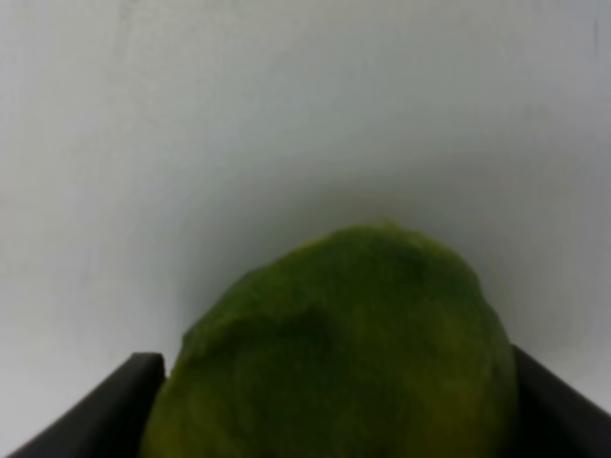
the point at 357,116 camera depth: 116 mm
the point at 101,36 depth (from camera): 114 mm
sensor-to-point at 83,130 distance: 119 mm
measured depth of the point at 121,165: 121 mm
